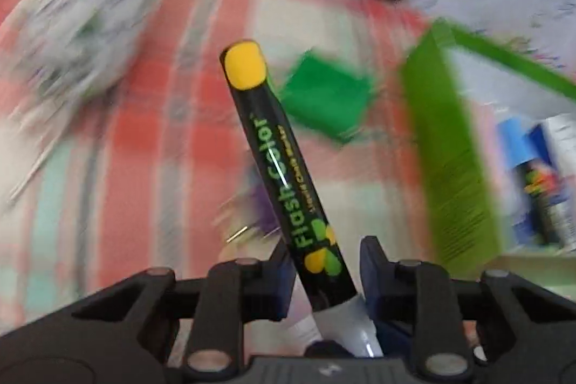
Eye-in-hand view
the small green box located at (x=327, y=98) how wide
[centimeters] 6.0
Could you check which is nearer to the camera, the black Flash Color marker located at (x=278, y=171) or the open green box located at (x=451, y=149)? black Flash Color marker
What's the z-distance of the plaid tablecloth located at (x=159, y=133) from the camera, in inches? 9.2
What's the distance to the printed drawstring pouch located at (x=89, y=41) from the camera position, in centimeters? 19.1
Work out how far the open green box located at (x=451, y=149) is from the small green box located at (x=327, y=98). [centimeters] 9.3
